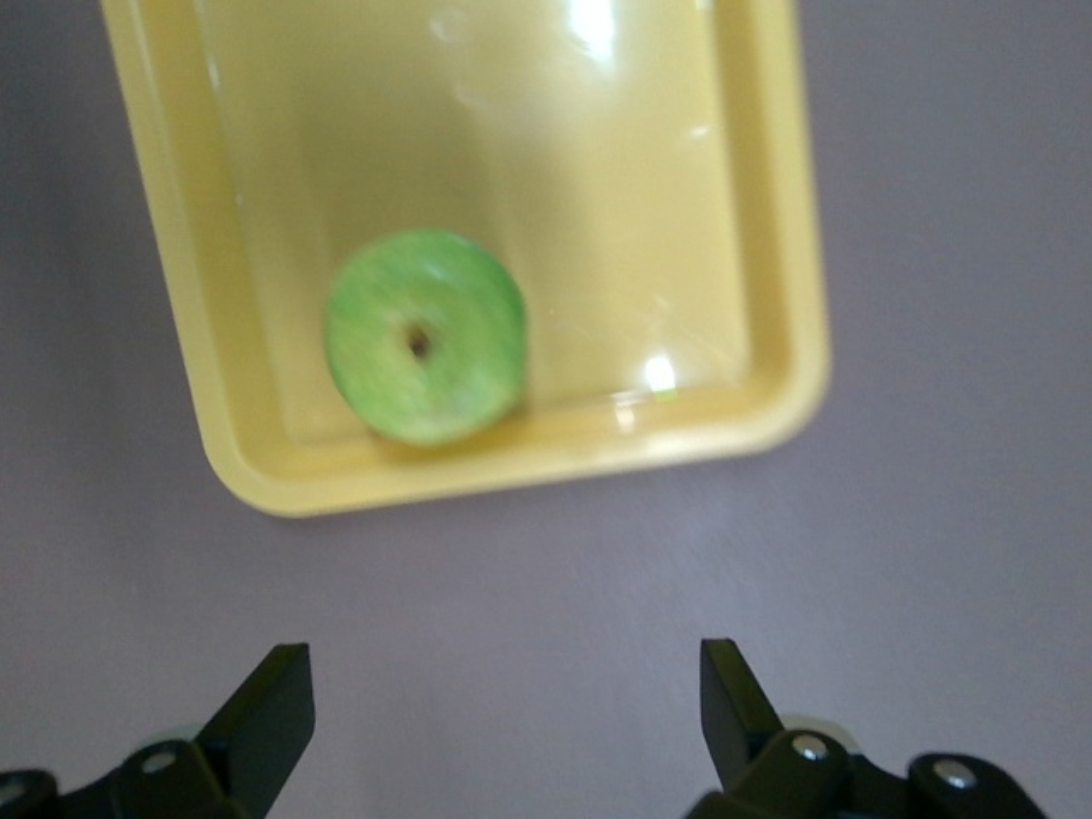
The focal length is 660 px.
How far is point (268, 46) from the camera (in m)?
0.283
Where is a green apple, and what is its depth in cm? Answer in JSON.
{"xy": [427, 316], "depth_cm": 22.9}
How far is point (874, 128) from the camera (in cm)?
28.5
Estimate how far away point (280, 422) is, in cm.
29.5
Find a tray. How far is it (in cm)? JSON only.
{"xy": [616, 145], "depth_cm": 28.6}
